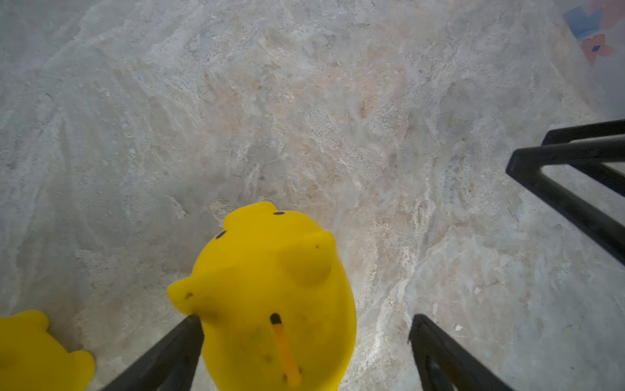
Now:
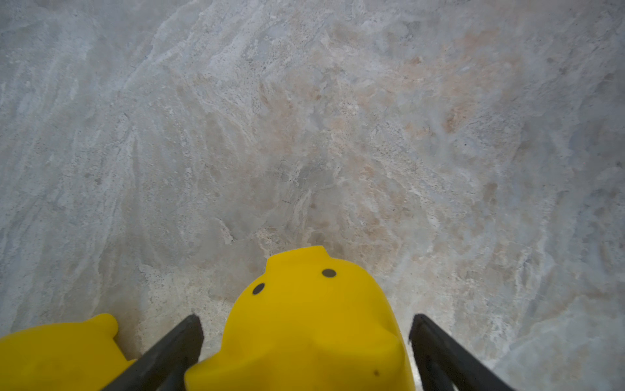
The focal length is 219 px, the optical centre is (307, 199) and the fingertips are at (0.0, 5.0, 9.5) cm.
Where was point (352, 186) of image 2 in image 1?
[293, 160]
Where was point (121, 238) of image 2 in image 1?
[49, 225]
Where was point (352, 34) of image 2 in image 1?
[285, 39]
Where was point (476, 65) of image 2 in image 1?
[376, 70]
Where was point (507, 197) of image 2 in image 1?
[404, 163]
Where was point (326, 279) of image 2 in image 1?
[277, 216]
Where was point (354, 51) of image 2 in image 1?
[287, 53]
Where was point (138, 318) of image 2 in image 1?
[76, 308]
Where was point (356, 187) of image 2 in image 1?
[297, 160]
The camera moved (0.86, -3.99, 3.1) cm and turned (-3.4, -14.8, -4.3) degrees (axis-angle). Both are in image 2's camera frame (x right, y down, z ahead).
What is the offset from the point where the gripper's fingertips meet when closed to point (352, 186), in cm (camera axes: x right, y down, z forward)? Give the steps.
Same point in image 1: (293, 160)
Lens distortion: small
Without the rotation = (293, 160) rotated by (3.4, 14.8, 4.3) degrees = (354, 147)
Disparity in y = 147 - 186 = -39 px
Pixels from centre = 147 - 199 = -52 px
Depth = (focal length * move down - pixels from centre * move ahead) / disparity = (219 * (-3.99) - (-52) * 3.1) / (-39) = (-873.81 - (-161.2)) / (-39) = -712.61 / (-39) = 18.3 cm
Right of the camera = (x - centre x) * depth / focal length = (352 - 307) * 18.3 / 219 = 3.8 cm
Down from the camera = (y - centre y) * depth / focal length = (186 - 199) * 18.3 / 219 = -1.1 cm
Offset = (right, down, depth) - fingertips = (3.8, -1.1, 18.3) - (0.0, 5.0, 9.5) = (3.8, -6.1, 8.8) cm
If I closed now, would that point be between the fingertips? no
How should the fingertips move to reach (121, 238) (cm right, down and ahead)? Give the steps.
Same point in image 1: (49, 225)
Lens distortion: small
Without the rotation = (49, 225) rotated by (3.4, 14.8, 4.3) degrees = (154, 194)
Disparity in y = 194 - 238 = -44 px
Pixels from centre = 194 - 199 = -5 px
Depth = (focal length * move down - pixels from centre * move ahead) / disparity = (219 * (-3.99) - (-5) * 3.1) / (-44) = (-873.81 - (-15.5)) / (-44) = -858.31 / (-44) = 19.5 cm
Right of the camera ≈ -16.6 cm
Down from the camera ≈ 3.2 cm
Offset = (right, down, depth) - fingertips = (-16.6, 3.2, 19.5) - (0.0, 5.0, 9.5) = (-16.6, -1.8, 10.0) cm
If I closed now, would that point be between the fingertips? no
